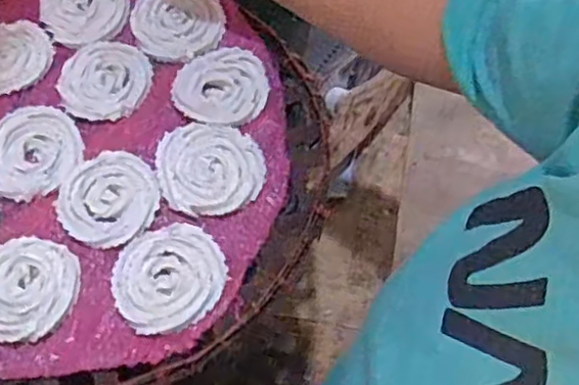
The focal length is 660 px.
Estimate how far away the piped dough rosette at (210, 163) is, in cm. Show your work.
Edge pixels: (156, 169), (266, 169)
True size ≈ 8.2 cm
Size in the image = 266 - 156 = 110 px
Depth = focal length × true size / size in the image = 660 × 8.2 / 110 = 49.2 cm
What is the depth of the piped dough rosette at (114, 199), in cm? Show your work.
Edge pixels: (55, 201), (160, 201)
True size ≈ 7.8 cm
Size in the image = 160 - 55 = 105 px
Depth = focal length × true size / size in the image = 660 × 7.8 / 105 = 49.0 cm
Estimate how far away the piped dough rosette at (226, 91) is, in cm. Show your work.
Edge pixels: (171, 86), (270, 86)
True size ≈ 7.9 cm
Size in the image = 270 - 171 = 99 px
Depth = focal length × true size / size in the image = 660 × 7.9 / 99 = 52.7 cm
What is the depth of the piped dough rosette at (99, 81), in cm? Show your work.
Edge pixels: (56, 82), (152, 82)
True size ≈ 7.9 cm
Size in the image = 152 - 56 = 96 px
Depth = focal length × true size / size in the image = 660 × 7.9 / 96 = 54.3 cm
